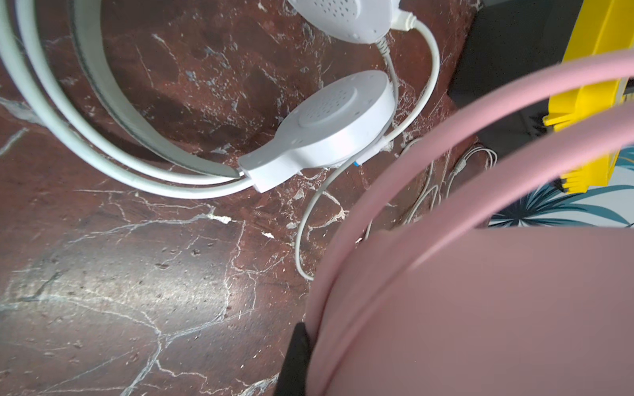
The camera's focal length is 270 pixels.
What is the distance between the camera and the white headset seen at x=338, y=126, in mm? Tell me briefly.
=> 175 mm or so.
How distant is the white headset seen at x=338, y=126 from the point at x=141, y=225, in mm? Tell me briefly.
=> It comes to 158 mm.
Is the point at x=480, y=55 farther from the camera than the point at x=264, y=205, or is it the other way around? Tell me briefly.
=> The point at x=480, y=55, by depth.
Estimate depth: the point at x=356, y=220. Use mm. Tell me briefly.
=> I'd say 76 mm.
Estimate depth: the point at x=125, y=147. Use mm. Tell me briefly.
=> The depth is 177 mm.
